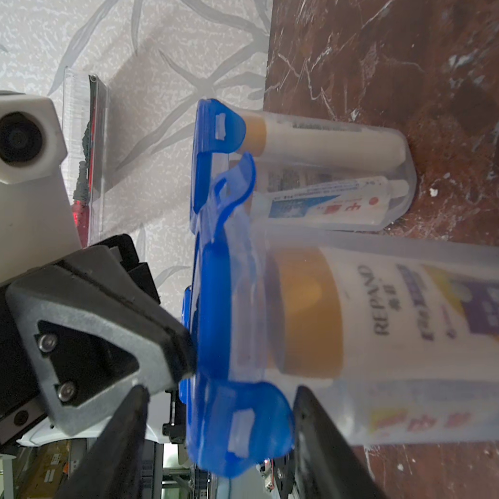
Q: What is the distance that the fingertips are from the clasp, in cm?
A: 1.0cm
